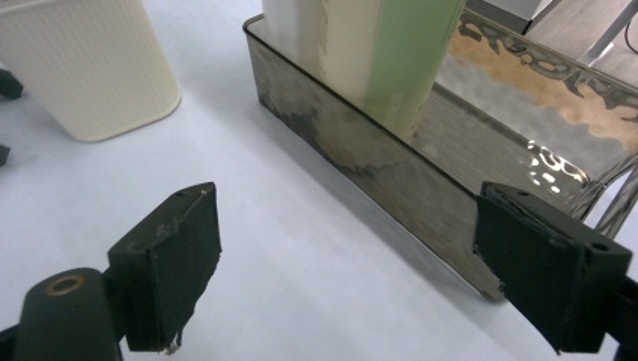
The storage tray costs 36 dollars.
I'd like to know the distance between the green bottle at <410, 60> and pixel <527, 45>. Measure in metres.
=> 0.137 meters
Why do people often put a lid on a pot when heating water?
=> A lid keeps heat in, so the water boils sooner.
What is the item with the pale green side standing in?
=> It is standing in the see-through, smoky-coloured tray.
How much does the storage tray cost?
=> 36 dollars
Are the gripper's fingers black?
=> Yes, the gripper's fingers are black.
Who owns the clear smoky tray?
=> The photo doesn't show who owns it.
